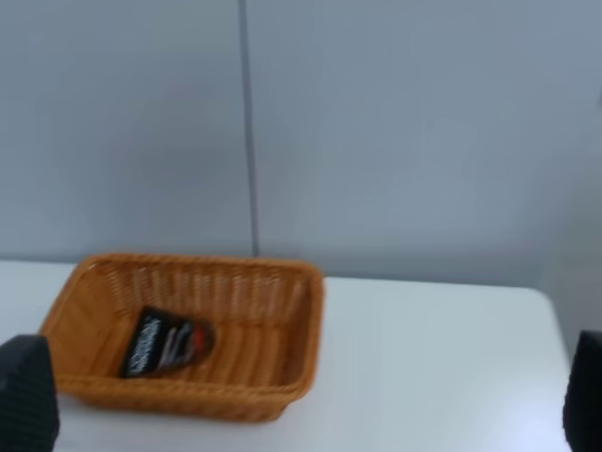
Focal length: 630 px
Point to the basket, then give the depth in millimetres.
(171, 396), 621 mm
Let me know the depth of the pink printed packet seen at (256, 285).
This photo doesn't show any pink printed packet.
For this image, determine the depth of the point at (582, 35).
Depth: 661 mm.
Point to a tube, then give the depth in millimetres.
This image doesn't seem to have a tube in it.
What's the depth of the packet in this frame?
Roughly 658 mm.
